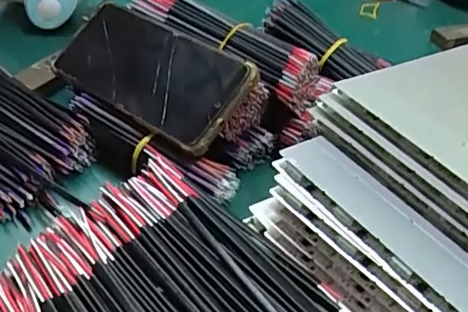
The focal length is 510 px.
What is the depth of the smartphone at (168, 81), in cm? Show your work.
Edge pixels: (81, 26), (229, 119)
True size parallel to the image plane ~ 13.1 cm
Size in the image = sqrt((229 - 81)**2 + (119 - 26)**2) = 175 px
Distance = focal length * true size / size in the image = 510 * 13.1 / 175 = 38.2 cm
